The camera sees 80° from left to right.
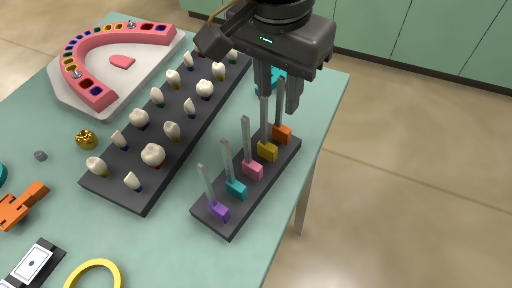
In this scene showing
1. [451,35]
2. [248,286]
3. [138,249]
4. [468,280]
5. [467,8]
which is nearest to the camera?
[248,286]

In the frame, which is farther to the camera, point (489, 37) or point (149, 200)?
point (489, 37)

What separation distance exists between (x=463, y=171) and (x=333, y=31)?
4.694 ft

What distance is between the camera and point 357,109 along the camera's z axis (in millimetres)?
1651

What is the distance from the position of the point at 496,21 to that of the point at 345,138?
815 millimetres

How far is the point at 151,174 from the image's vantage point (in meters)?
0.47

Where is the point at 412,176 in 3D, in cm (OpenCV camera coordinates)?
(71.8, 14.9, 140.9)

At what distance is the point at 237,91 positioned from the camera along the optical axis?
1.905 feet

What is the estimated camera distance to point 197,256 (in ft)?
1.35

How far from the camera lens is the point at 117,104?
553mm

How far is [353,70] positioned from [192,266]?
66.00 inches

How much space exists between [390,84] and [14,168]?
5.704 feet

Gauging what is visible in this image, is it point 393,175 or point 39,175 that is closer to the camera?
point 39,175

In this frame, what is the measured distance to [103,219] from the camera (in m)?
0.45

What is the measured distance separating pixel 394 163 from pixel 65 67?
1359 mm

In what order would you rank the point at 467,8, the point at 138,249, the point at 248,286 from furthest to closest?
the point at 467,8
the point at 138,249
the point at 248,286

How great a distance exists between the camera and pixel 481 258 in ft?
3.92

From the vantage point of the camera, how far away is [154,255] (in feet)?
1.36

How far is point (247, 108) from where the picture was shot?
555 mm

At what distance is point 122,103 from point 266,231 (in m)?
0.35

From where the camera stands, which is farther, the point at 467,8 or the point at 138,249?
the point at 467,8

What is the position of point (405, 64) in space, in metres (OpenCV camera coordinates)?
(0.863, -0.459, 1.772)

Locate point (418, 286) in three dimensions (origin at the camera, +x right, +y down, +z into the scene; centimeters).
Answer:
(60.8, 53.4, 114.9)
